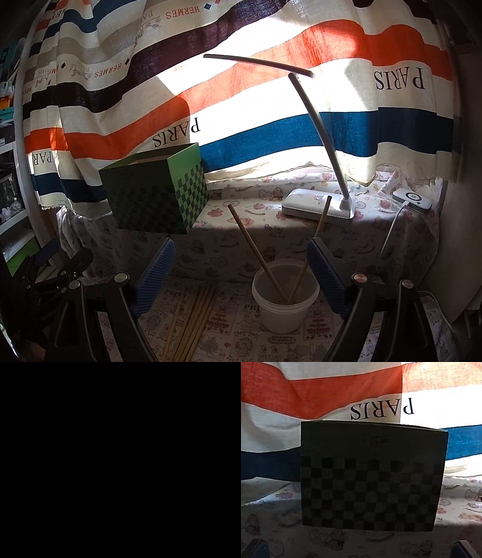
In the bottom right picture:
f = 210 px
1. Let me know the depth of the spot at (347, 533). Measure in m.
Estimated at 0.287 metres.
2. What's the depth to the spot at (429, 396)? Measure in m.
Approximately 0.390 metres.
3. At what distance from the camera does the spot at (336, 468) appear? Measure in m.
The spot at (336, 468) sits about 0.247 metres away.
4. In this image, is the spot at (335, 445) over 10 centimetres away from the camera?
yes
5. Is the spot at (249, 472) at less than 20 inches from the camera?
yes
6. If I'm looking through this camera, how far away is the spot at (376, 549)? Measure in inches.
Depth: 11.4 inches.
